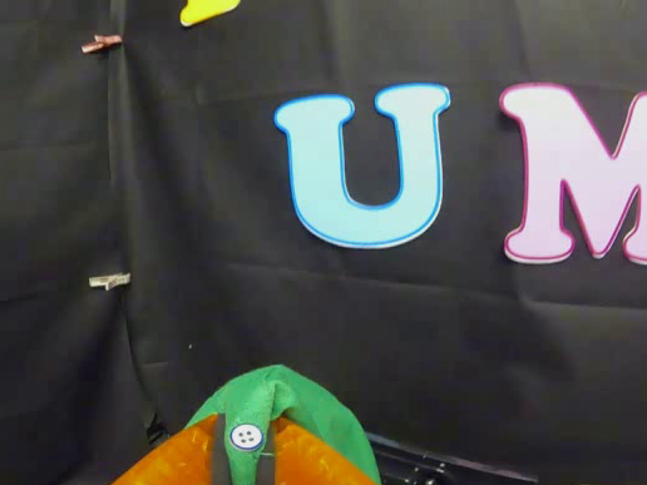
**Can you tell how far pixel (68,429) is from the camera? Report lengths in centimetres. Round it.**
85 cm

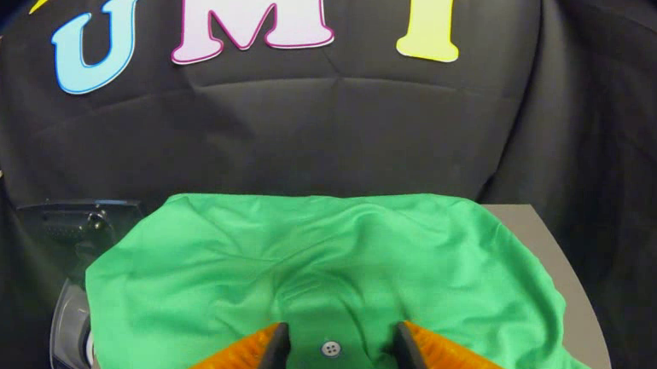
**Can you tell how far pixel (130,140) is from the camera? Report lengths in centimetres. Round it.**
58 cm

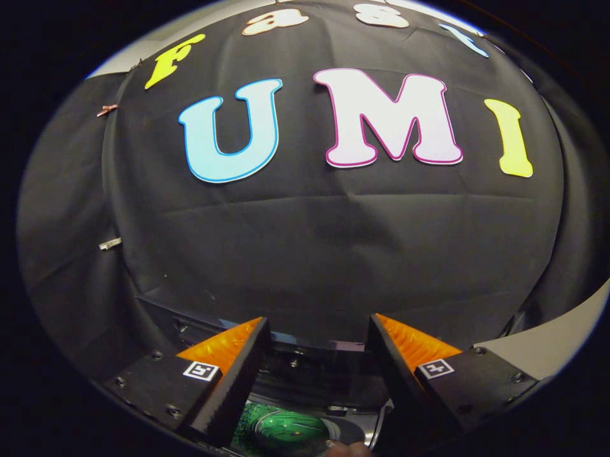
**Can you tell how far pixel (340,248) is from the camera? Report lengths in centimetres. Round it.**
49 cm

